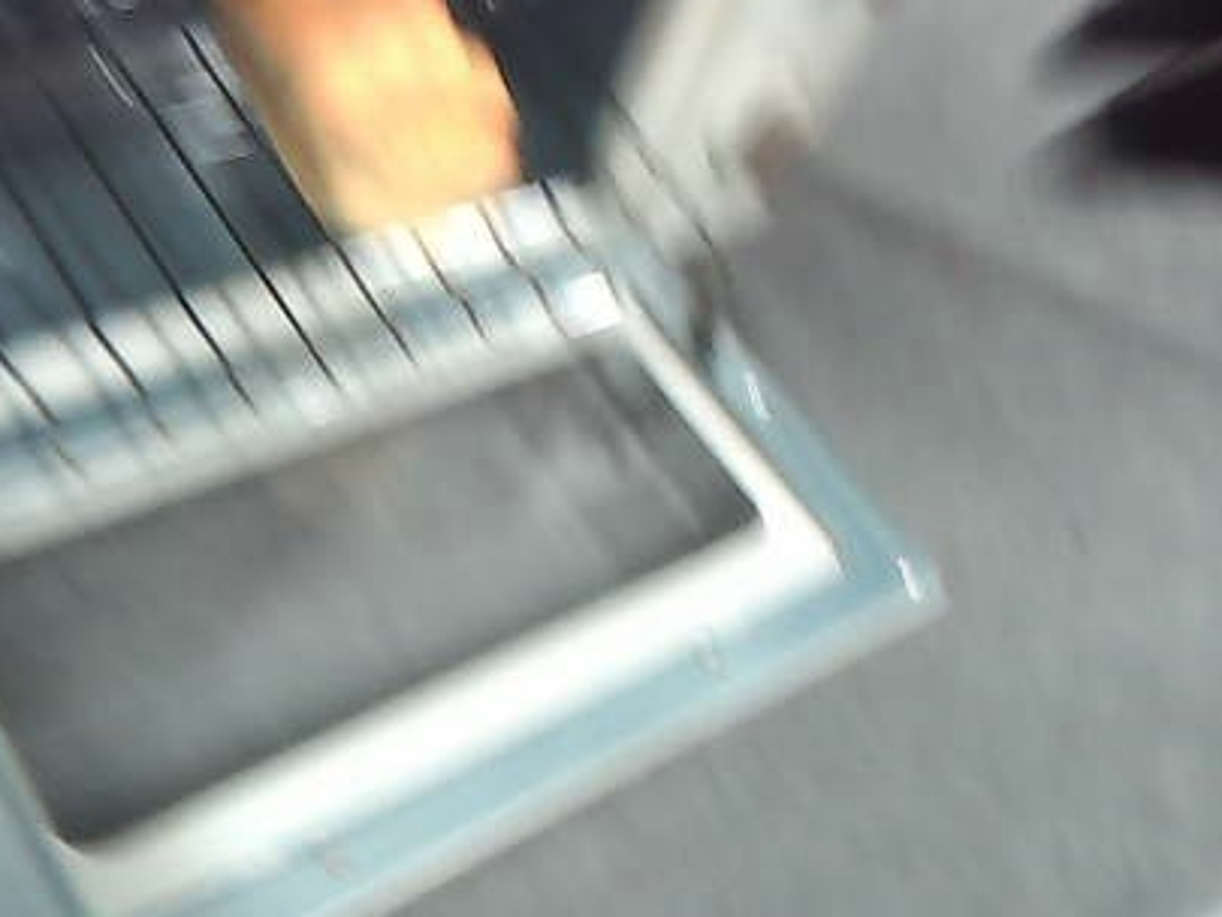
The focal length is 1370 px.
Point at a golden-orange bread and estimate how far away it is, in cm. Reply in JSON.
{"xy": [387, 110], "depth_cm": 34.7}
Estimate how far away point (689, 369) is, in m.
0.481
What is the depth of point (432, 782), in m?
0.337
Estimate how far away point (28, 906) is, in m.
0.294
